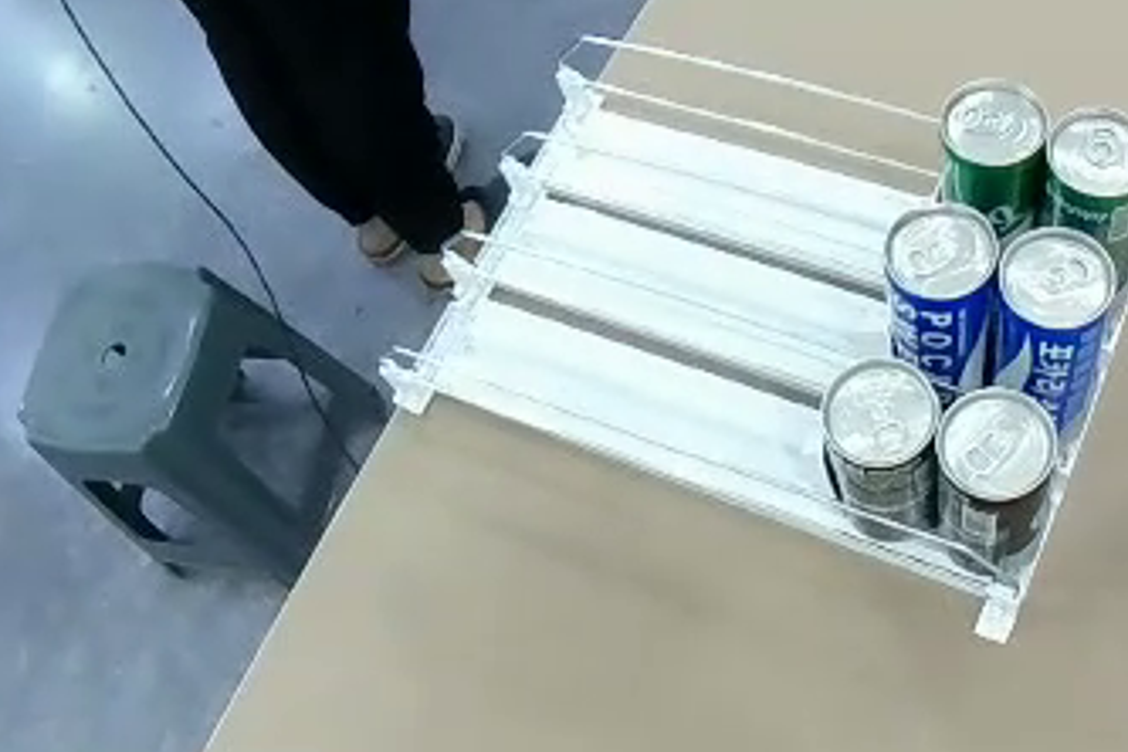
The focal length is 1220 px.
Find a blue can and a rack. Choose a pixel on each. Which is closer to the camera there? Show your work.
Blue can: at (946, 252), depth ~ 52.2 cm
Rack: at (675, 286), depth ~ 70.6 cm
Compare the depths: 52.2 < 70.6
Closer to the camera: blue can
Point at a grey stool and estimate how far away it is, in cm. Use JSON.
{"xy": [147, 347], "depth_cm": 137.6}
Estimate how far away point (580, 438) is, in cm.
68.1
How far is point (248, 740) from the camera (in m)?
0.663
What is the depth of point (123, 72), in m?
2.229
